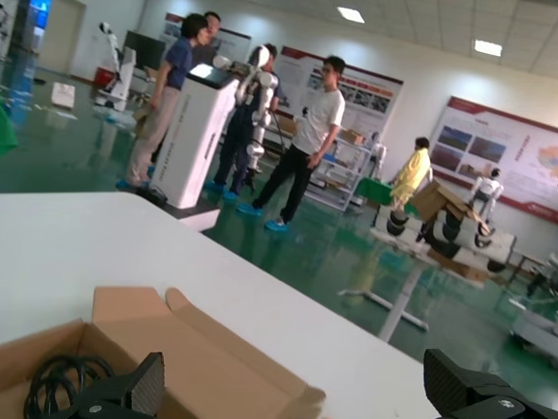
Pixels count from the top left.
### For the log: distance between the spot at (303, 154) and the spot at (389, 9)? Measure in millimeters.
2362 mm

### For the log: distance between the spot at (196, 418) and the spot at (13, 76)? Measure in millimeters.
5603 mm

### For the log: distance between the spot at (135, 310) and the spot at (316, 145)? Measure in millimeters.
2599 mm

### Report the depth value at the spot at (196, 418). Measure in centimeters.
35.9 cm

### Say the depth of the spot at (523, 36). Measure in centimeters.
364.5 cm

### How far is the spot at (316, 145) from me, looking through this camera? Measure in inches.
117.0 in

